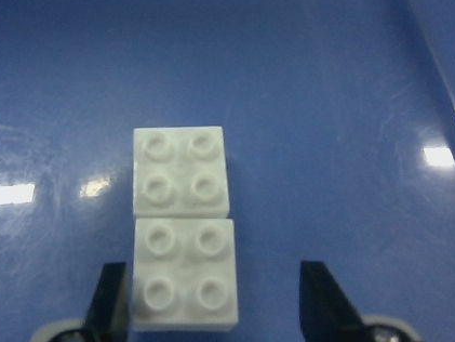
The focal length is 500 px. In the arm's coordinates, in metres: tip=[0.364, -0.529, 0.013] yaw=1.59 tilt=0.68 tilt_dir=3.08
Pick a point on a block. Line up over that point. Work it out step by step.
Block: at (185, 260)
Where the gripper would land: (213, 289)
Offset right in the picture ~ -0.009 m
Offset up in the picture ~ 0.007 m
Picture right, in the arm's axes = (cos(yaw), sin(yaw)) = (cos(1.59), sin(1.59)) = (-0.019, 1.000)
Picture up, in the arm's axes = (-sin(yaw), cos(yaw)) = (-1.000, -0.019)
Move = offset right * picture right + offset up * picture up = -0.009 * (-0.019, 1.000) + 0.007 * (-1.000, -0.019) = (-0.007, -0.009) m
Goal = tip + move = (0.364, -0.529) + (-0.007, -0.009) = (0.357, -0.538) m
Length of the move = sqrt((-0.007)**2 + (-0.009)**2) = 0.011 m
Lined up already (within 0.02 m)? 0.011 < 0.02, so yes
